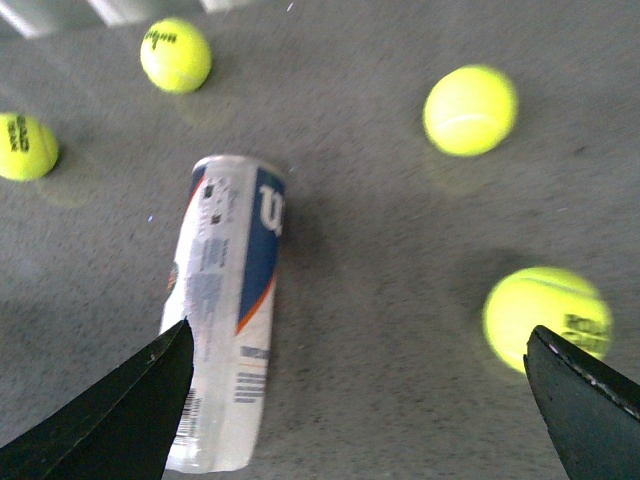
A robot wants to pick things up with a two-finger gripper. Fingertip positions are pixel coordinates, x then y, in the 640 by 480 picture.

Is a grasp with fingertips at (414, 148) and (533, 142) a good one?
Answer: No

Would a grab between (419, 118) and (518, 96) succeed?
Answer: Yes

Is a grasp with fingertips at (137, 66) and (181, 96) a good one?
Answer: No

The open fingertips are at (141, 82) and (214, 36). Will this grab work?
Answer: Yes

